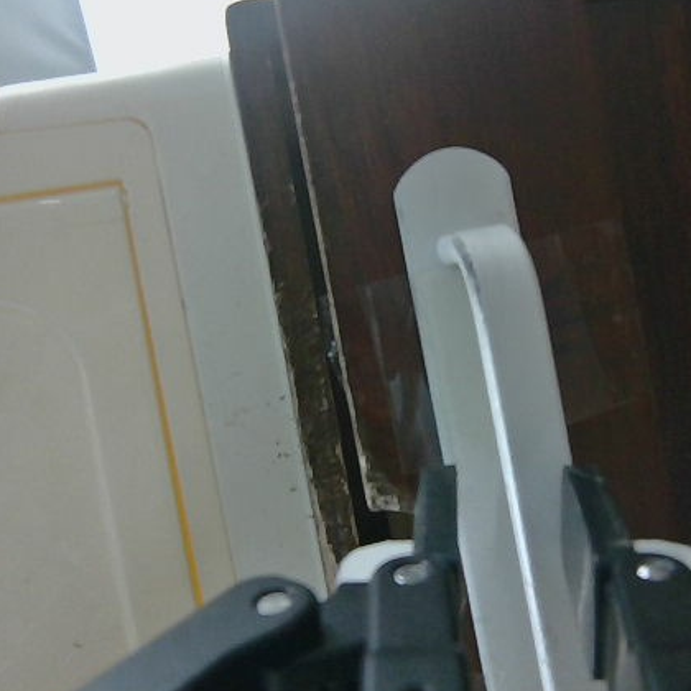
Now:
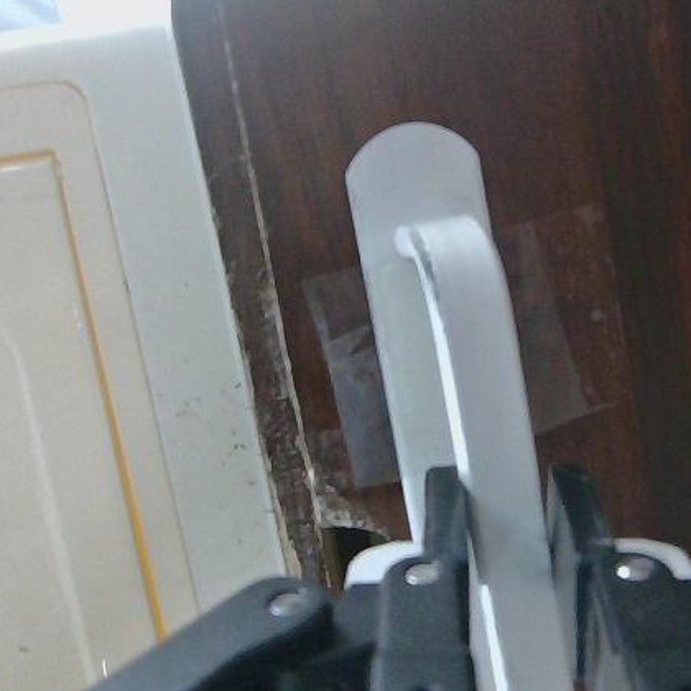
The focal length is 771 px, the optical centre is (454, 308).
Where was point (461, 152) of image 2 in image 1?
[495, 173]
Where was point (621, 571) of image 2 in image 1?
on the gripper
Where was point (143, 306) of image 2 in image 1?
[198, 323]
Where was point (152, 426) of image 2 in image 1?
[203, 435]
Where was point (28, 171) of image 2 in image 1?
[96, 199]
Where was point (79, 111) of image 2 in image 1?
[144, 144]
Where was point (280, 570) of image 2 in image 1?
[320, 573]
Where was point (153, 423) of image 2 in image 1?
[204, 432]
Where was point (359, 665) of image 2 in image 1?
on the gripper
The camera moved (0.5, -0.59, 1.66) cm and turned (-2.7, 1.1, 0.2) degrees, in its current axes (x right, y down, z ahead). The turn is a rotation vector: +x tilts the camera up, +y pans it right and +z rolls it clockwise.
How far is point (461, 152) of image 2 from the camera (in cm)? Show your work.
Match in image 1: (495, 173)
Lens distortion: small
Corrected for the turn = (495, 173) rotated by (2.7, -1.1, -0.2) degrees = (480, 135)
Parallax in x = 480 - 461 = 19 px
Pixels from centre = 480 - 454 = 26 px
Depth = (focal length · move right - pixels from centre · move ahead) / parallax = (771 · 0.5 - 26 · 1.66) / 19 = (385.5 - 43.16) / 19 = 342.34 / 19 = 18.0 cm
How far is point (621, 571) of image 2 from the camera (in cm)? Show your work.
Match in image 1: it moves with the camera, so can't triangulate
Depth by eye ≈ 10.9 cm
